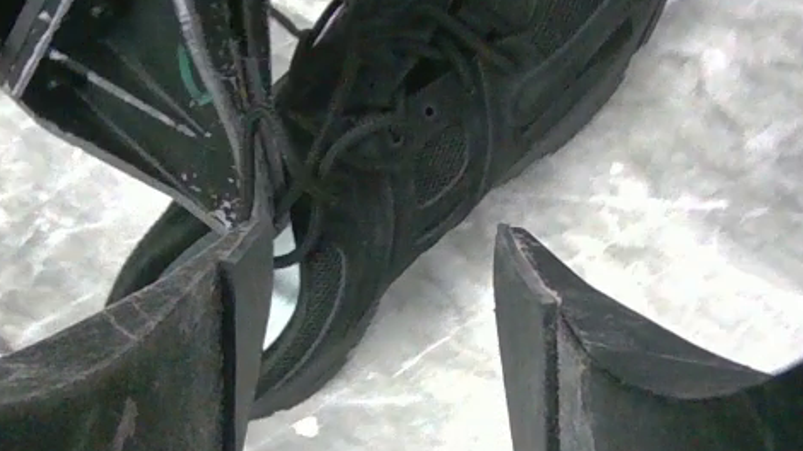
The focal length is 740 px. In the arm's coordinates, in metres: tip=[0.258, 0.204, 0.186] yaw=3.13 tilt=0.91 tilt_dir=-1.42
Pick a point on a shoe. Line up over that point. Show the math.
Shoe: at (460, 62)
Where the gripper would land: (466, 209)
Gap right in the image ~ -0.001 m
Gap up in the image ~ 0.051 m
Image right, in the arm's axes = (cos(yaw), sin(yaw)) = (cos(3.13), sin(3.13)) = (-1.000, 0.012)
Image up, in the arm's axes = (-sin(yaw), cos(yaw)) = (-0.012, -1.000)
Move = gap right * image right + gap up * image up = -0.001 * (-1.000, 0.012) + 0.051 * (-0.012, -1.000) = (0.000, -0.051) m
Target = tip + move = (0.258, 0.204) + (0.000, -0.051) = (0.258, 0.153) m
Distance to move = sqrt(0.000**2 + (-0.051)**2) = 0.051 m
Lined up to begin with (within 0.02 m)? 0.051 >= 0.02, so no
